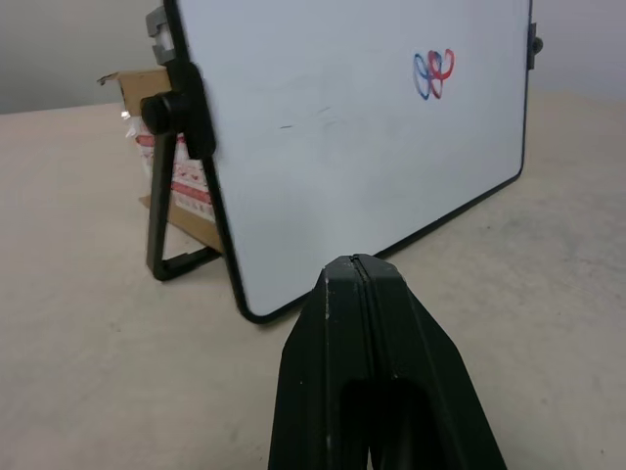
Need depth of the whiteboard at <342, 147> from the camera. Tell me briefly.
Answer: About 19 centimeters from the camera.
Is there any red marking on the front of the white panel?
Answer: Yes, there is a red looped marking on the front of the white panel.
i need the depth for pixel <539, 412>
Tell me briefly.
Answer: I'd say 15 centimeters.
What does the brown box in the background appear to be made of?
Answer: The brown box appears to be made of cardboard.
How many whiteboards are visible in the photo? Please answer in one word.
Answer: One
Determine the additional camera distance of pixel <167, 301> over pixel <188, 134>. Tell me briefly.
Answer: 7 centimeters, approximately.
